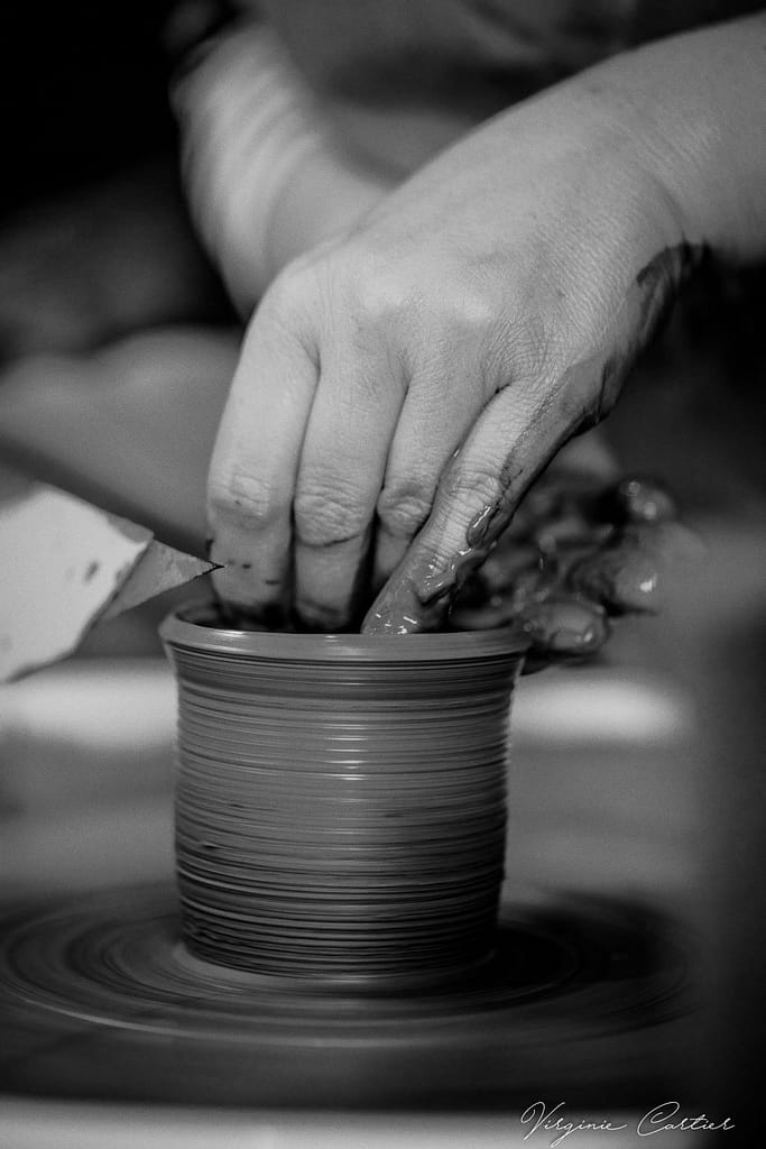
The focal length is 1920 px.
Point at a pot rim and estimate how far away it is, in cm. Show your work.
Location: (335, 643)
Edge pixels: (159, 633), (525, 651)
Apparent size = sqrt((525 - 159)**2 + (651 - 633)**2) = 366 px
Real size ~ 9.1 cm
Depth = focal length * real size / apparent size = 1920 * 9.1 / 366 = 47.7 cm
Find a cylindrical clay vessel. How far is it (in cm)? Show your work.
Location: (341, 801)
Edge pixels: (303, 635), (383, 987)
Apparent size = sqrt((383 - 303)**2 + (987 - 635)**2) = 361 px
Real size ~ 9.1 cm
Depth = focal length * real size / apparent size = 1920 * 9.1 / 361 = 48.4 cm
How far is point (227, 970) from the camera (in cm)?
49.0
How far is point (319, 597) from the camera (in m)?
0.533
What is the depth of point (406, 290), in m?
0.506
